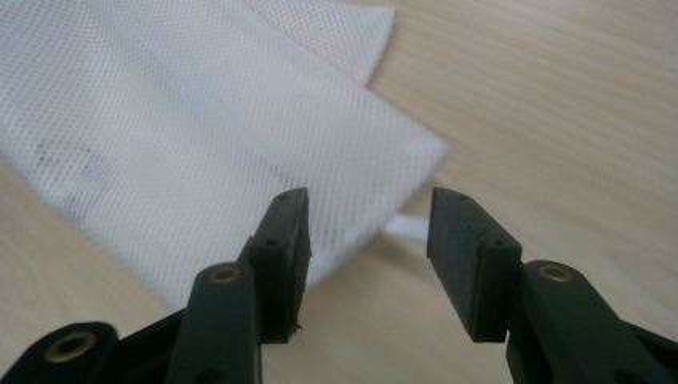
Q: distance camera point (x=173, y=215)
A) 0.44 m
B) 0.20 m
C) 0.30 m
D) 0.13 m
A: B
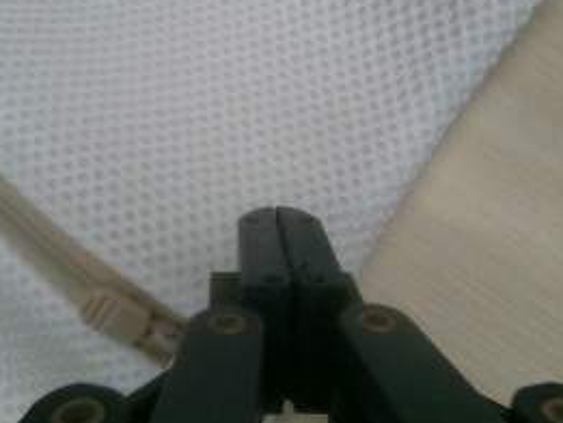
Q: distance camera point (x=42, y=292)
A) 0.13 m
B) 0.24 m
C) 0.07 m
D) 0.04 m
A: A
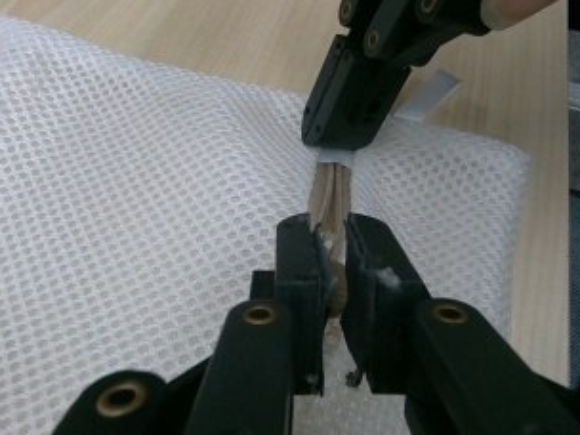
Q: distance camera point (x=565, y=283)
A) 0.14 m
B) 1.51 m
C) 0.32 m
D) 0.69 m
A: A
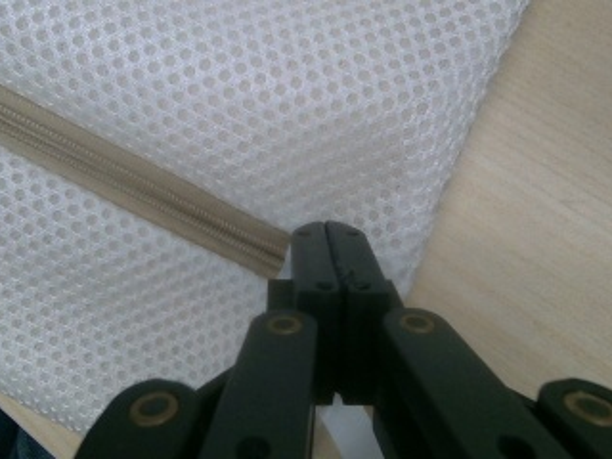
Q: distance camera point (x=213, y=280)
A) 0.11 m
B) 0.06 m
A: A
